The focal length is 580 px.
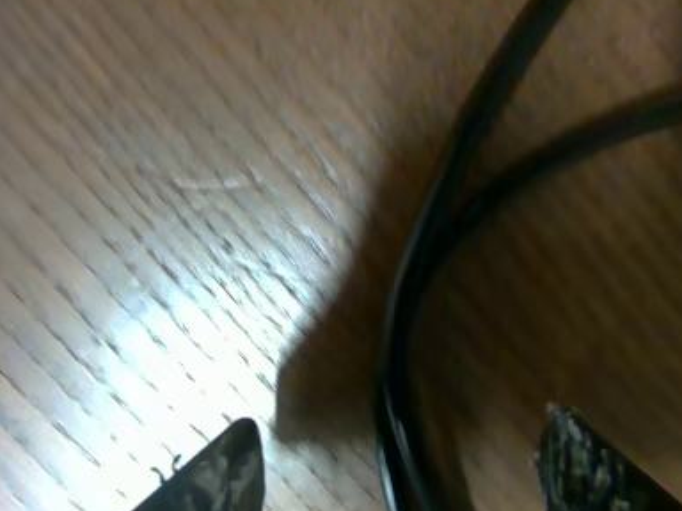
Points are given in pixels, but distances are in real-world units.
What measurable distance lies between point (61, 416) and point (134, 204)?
0.148 ft

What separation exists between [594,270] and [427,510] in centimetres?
5.2

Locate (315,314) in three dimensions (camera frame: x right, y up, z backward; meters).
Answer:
(-0.004, -0.010, -0.099)

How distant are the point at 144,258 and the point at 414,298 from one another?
0.153 ft

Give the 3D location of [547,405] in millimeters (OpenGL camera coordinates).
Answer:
(36, -26, -96)

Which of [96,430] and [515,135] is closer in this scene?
[515,135]

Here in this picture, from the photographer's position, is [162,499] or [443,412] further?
[443,412]

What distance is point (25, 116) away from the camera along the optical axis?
3.88 inches

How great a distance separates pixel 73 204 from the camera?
10.1 centimetres

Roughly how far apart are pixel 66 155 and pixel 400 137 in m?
0.055

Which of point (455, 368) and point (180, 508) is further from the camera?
point (455, 368)

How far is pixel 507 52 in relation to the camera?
8.2 cm

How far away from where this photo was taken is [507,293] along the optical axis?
0.302ft

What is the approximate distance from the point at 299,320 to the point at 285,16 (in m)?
0.048

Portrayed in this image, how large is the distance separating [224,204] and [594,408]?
7.1 cm

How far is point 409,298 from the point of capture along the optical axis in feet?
0.309

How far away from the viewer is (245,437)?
9.8 cm

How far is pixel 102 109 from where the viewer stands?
9.6 cm

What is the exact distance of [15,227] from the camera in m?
0.104

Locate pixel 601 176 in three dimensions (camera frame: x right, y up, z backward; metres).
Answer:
(0.040, 0.012, -0.085)

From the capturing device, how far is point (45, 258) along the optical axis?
105 mm
